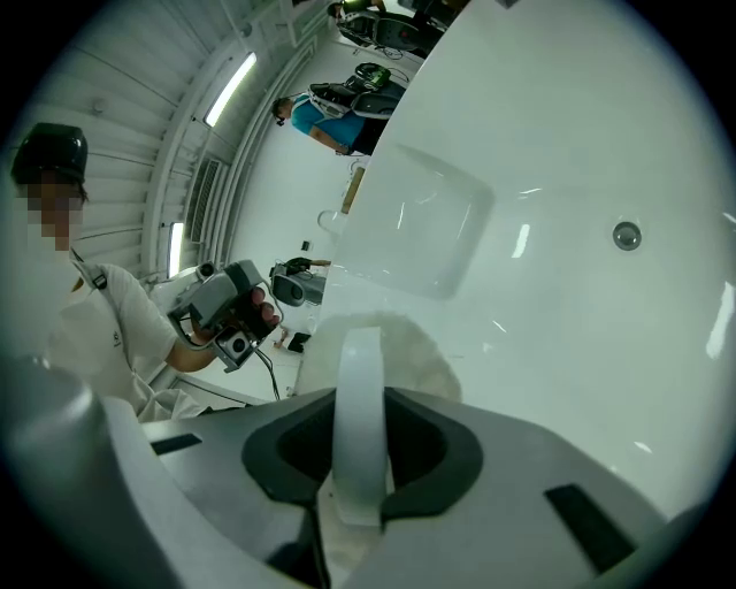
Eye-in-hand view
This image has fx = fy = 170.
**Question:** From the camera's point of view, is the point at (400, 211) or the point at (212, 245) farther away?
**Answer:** point at (212, 245)

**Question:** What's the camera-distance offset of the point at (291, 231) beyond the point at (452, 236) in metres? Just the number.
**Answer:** 2.06

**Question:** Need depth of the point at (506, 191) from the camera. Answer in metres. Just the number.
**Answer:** 0.44

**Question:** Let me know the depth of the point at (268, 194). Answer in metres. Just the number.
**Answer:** 2.39

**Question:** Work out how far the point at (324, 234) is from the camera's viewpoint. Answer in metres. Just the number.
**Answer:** 2.74

